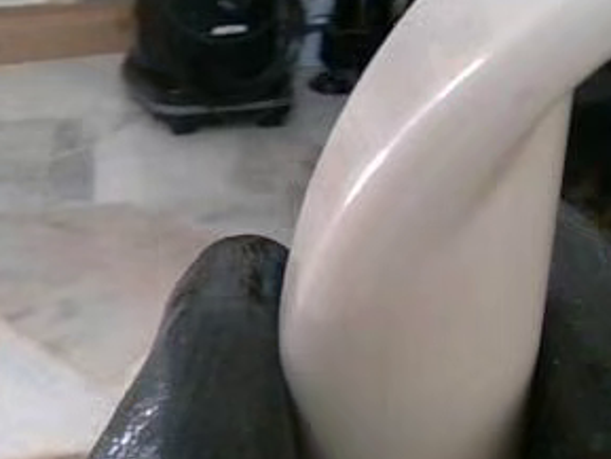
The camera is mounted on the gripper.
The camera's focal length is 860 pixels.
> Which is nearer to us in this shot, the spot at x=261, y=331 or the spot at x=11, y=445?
The spot at x=261, y=331
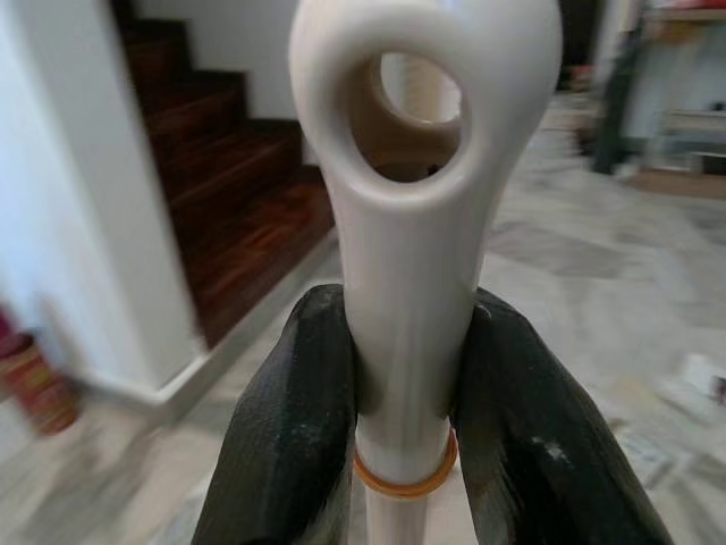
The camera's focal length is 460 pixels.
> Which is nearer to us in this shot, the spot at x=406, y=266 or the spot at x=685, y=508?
The spot at x=406, y=266
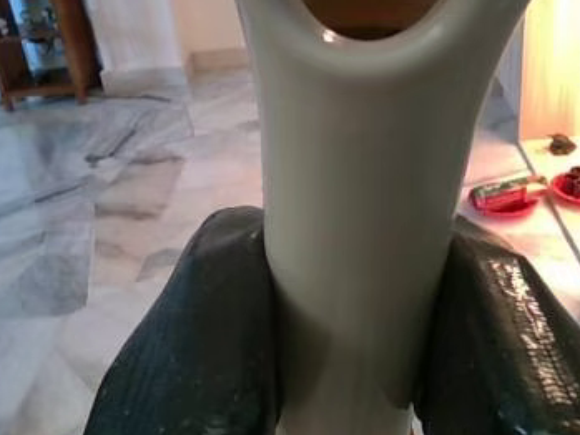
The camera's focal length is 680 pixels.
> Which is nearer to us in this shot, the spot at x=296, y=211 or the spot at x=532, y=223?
The spot at x=296, y=211
